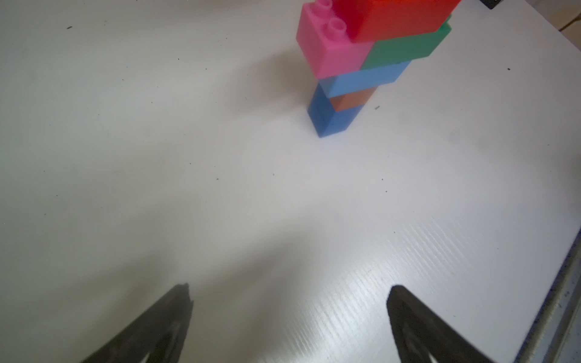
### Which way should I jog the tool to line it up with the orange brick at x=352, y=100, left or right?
Should be right.

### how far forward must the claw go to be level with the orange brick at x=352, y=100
The orange brick at x=352, y=100 is 4.2 inches ahead.

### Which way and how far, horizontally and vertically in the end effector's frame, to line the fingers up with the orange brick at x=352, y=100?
You'd move 1.9 inches right and 2.7 inches up.

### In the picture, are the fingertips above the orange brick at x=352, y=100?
No.

